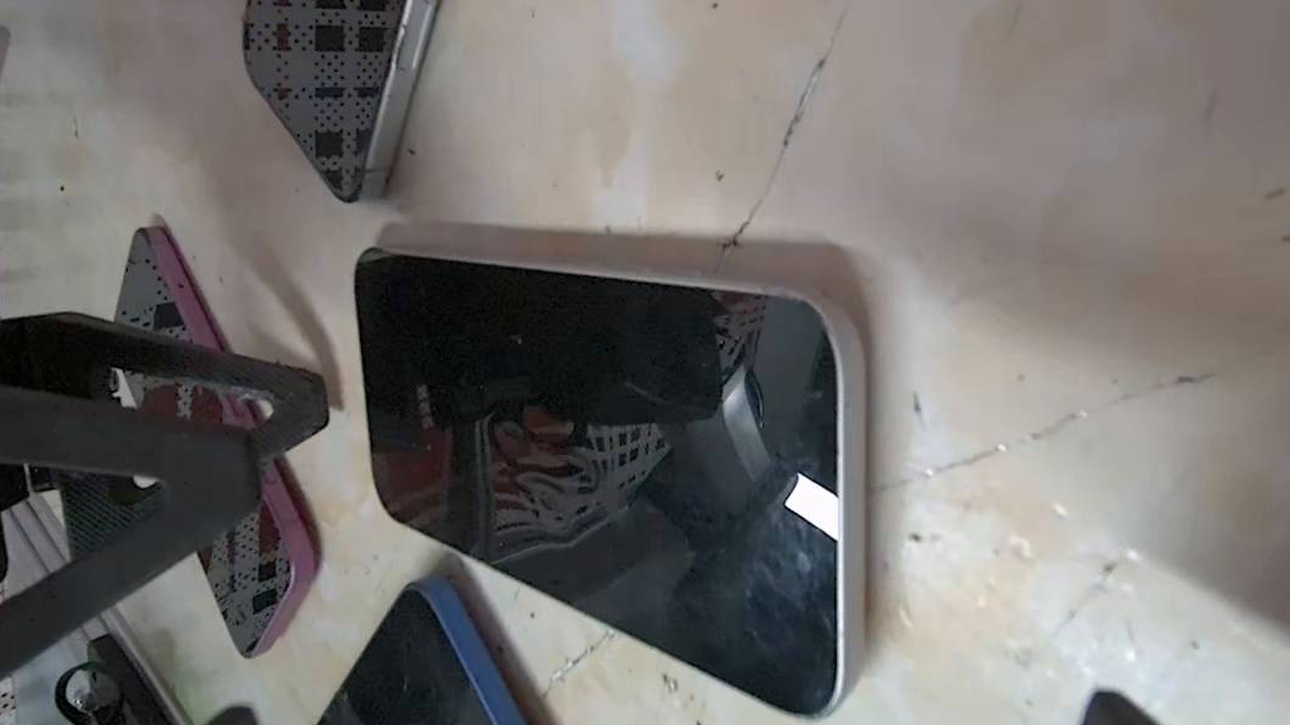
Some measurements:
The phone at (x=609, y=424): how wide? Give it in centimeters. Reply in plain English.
Probably around 7.0 centimetres.

